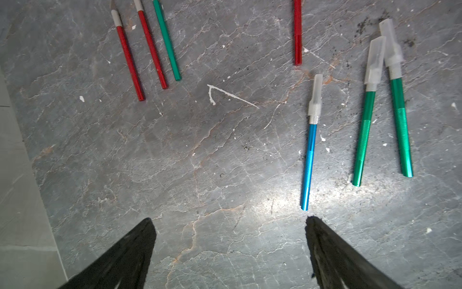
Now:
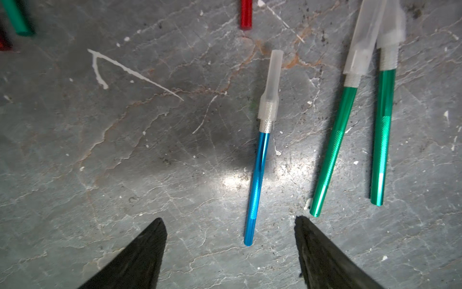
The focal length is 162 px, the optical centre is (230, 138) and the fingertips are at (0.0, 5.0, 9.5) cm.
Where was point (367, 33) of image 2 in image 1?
[375, 59]
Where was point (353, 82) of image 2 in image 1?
[372, 88]
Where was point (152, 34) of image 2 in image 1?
[242, 73]
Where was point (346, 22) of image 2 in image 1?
[362, 54]
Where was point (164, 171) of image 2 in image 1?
[244, 154]
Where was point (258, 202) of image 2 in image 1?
[311, 175]
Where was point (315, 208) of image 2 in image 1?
[356, 179]
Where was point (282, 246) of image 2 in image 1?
[332, 215]
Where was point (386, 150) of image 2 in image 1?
[406, 132]
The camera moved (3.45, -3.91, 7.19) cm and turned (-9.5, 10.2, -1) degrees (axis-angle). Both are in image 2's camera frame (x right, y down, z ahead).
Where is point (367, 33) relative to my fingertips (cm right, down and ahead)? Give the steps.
Same point in image 1: (375, 59)
Lens distortion: small
Without the rotation = (375, 59) rotated by (9.5, -10.2, 1) degrees = (341, 39)
Parallax in x = 341 − 367 = -26 px
Pixels from centre = 341 − 230 = 111 px
Depth = (focal length × move right − pixels from centre × move ahead) ÷ parallax = (162 × 3.45 − 111 × 7.19) ÷ (-26) = (558.9 − 798.09) ÷ (-26) = -239.19 ÷ (-26) = 9.2 cm
Right of the camera ≈ 7.8 cm
Down from the camera ≈ -5.6 cm
Offset = (right, down, depth) − fingertips = (7.8, -5.6, 9.2) − (0.0, 5.0, 9.5) = (7.8, -10.6, -0.3) cm
Between the fingers? no
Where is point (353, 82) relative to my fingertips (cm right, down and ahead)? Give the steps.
Same point in image 1: (372, 88)
Lens distortion: small
Without the rotation = (372, 88) rotated by (9.5, -10.2, 1) degrees = (335, 68)
Parallax in x = 335 − 353 = -18 px
Pixels from centre = 335 − 230 = 105 px
Depth = (focal length × move right − pixels from centre × move ahead) ÷ parallax = (162 × 3.45 − 105 × 7.19) ÷ (-18) = (558.9 − 754.95) ÷ (-18) = -196.05 ÷ (-18) = 10.9 cm
Right of the camera ≈ 8.3 cm
Down from the camera ≈ -3.5 cm
Offset = (right, down, depth) − fingertips = (8.3, -3.5, 10.9) − (0.0, 5.0, 9.5) = (8.3, -8.5, 1.4) cm
Between the fingers? no
